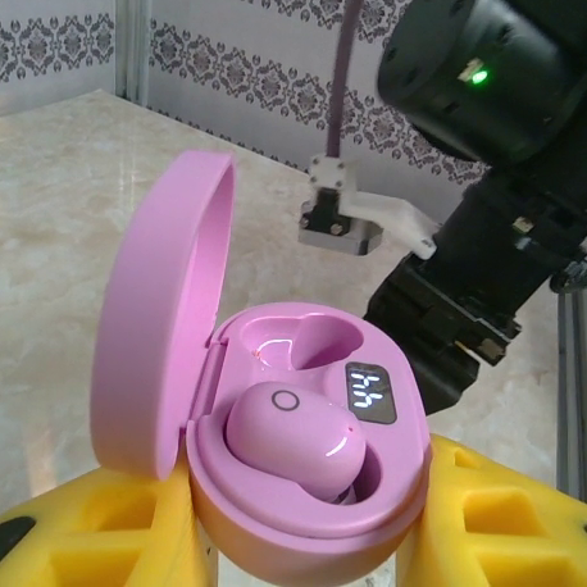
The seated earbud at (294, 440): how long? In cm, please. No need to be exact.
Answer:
~2cm
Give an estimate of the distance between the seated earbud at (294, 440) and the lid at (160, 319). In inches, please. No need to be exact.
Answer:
~1in
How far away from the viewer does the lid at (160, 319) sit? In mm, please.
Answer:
~58mm
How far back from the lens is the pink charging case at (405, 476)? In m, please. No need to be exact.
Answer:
~0.07m
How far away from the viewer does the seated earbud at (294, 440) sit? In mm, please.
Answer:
~71mm
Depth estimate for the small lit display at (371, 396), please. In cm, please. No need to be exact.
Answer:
~9cm
